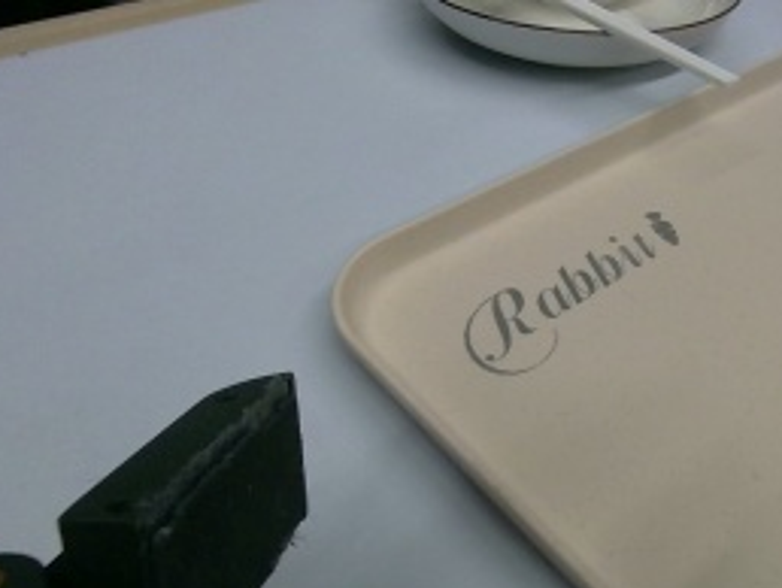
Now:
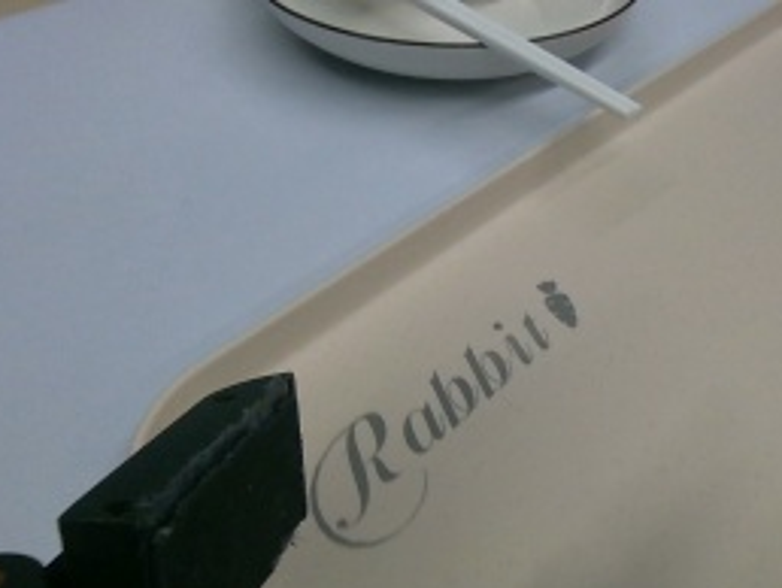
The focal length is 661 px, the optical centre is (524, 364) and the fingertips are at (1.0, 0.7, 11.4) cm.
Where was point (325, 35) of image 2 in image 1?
[469, 21]
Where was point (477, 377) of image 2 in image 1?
[596, 272]
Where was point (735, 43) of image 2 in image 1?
out of view
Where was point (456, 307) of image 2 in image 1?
[576, 225]
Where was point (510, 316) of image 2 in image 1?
[623, 233]
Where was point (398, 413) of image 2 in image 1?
[533, 290]
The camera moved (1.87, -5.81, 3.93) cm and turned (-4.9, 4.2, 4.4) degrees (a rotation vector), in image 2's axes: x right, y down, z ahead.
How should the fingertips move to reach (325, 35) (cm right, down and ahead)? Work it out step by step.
Match in image 1: (469, 21)
Lens distortion: small
Corrected for the turn = (469, 21) rotated by (4.9, -4.2, -4.4) degrees = (386, -51)
Shift in y = -51 − 35 = -86 px
Pixels from centre = -51 − 364 = -415 px
Depth = (focal length × move down − pixels from centre × move ahead) / shift = (661 × (-5.81) − (-415) × 3.93) / (-86) = (-3840.41 − (-1630.95)) / (-86) = -2209.46 / (-86) = 25.7 cm
Right of the camera = (x − centre x) × depth / focal length = (325 − 524) × 25.7 / 661 = -7.7 cm
Down from the camera = (y − centre y) × depth / focal length = (35 − 364) × 25.7 / 661 = -12.8 cm
From the fingertips = (right, down, depth) − fingertips = (-7.7, -12.8, 25.7) − (1.0, 0.7, 11.4) = (-8.7, -13.5, 14.3) cm
Is that point where the fingertips would close? no
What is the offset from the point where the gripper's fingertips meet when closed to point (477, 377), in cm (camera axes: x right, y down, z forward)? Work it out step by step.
Match in image 1: (596, 272)
Lens distortion: small
Corrected for the turn = (596, 272) rotated by (4.9, -4.2, -4.4) degrees = (539, 211)
Shift in y = 211 − 377 = -166 px
Pixels from centre = 211 − 364 = -153 px
Depth = (focal length × move down − pixels from centre × move ahead) / shift = (661 × (-5.81) − (-153) × 3.93) / (-166) = (-3840.41 − (-601.29)) / (-166) = -3239.12 / (-166) = 19.5 cm
Right of the camera = (x − centre x) × depth / focal length = (477 − 524) × 19.5 / 661 = -1.4 cm
Down from the camera = (y − centre y) × depth / focal length = (377 − 364) × 19.5 / 661 = 0.4 cm
From the fingertips = (right, down, depth) − fingertips = (-1.4, 0.4, 19.5) − (1.0, 0.7, 11.4) = (-2.4, -0.3, 8.1) cm
Is that point where the fingertips would close? no
